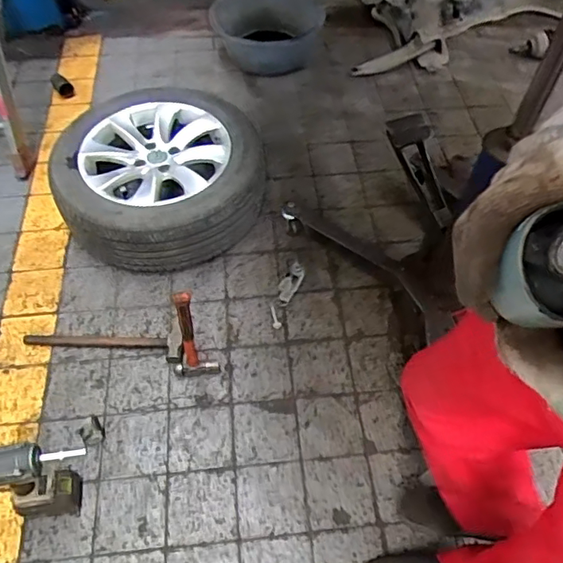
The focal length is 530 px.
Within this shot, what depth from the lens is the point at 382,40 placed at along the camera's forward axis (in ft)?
7.222

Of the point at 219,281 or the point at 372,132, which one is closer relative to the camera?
the point at 219,281

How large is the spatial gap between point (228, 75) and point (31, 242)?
3.071 feet

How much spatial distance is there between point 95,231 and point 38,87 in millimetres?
893

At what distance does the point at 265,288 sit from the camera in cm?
149.4

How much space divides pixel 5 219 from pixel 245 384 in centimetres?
90.9

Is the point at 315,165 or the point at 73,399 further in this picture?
the point at 315,165

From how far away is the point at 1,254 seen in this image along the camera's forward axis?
1.527 m

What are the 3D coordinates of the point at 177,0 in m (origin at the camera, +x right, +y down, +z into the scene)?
(-0.437, -1.184, 2.234)

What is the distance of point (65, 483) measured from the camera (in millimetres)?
1112

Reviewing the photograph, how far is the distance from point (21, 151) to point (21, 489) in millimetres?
1047

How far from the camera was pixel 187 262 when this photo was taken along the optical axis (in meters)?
1.494

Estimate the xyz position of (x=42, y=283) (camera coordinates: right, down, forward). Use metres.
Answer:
(-0.669, 0.006, 1.486)

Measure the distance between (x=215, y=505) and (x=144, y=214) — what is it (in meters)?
0.732

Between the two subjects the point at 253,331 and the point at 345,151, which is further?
the point at 345,151

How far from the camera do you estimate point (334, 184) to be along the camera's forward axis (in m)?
1.746

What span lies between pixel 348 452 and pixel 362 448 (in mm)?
33

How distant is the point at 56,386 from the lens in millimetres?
1319

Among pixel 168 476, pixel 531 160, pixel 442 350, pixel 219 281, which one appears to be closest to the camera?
pixel 531 160

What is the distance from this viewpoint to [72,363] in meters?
1.350

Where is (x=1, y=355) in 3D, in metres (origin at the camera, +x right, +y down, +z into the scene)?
(-0.710, 0.187, 1.348)

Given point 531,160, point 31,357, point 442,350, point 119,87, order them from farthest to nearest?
point 119,87
point 31,357
point 442,350
point 531,160

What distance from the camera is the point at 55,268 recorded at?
152.0 cm
